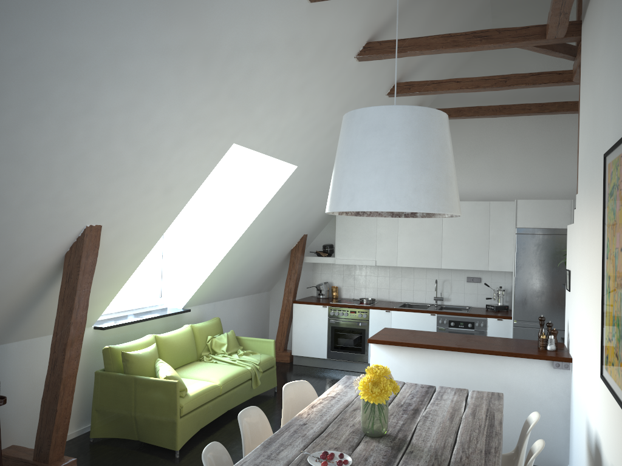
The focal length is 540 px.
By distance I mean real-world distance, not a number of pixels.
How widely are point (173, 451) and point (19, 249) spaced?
2.16 metres

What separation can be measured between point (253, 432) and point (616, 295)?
6.78 ft

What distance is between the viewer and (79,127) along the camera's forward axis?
306cm

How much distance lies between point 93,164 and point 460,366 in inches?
131

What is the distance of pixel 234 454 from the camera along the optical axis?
4.49m

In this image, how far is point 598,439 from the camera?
3.03 meters

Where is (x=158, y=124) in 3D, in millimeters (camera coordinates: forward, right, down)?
(3564, -1011, -717)

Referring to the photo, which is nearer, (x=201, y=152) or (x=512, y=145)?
(x=201, y=152)

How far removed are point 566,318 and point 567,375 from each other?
0.64m

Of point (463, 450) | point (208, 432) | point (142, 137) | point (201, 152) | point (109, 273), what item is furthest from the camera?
point (208, 432)

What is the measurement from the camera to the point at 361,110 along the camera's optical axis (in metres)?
2.62

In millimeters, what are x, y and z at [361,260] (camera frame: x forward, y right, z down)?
(7590, 706, 389)

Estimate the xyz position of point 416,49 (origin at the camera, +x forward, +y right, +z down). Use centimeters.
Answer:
(475, 93, -162)

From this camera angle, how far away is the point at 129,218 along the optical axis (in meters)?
4.11

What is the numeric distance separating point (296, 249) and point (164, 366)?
3.36 meters

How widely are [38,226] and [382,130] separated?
2.28m

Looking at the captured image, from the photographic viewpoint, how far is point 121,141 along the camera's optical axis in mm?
3417

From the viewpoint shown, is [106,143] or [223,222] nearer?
[106,143]

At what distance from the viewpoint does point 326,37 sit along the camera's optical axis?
4345mm

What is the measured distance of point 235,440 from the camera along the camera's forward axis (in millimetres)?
4777

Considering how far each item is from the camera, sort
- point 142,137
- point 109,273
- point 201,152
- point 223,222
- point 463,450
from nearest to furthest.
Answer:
point 463,450, point 142,137, point 201,152, point 109,273, point 223,222

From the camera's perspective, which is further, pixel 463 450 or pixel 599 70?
pixel 599 70

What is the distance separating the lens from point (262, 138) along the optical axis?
4.76 metres
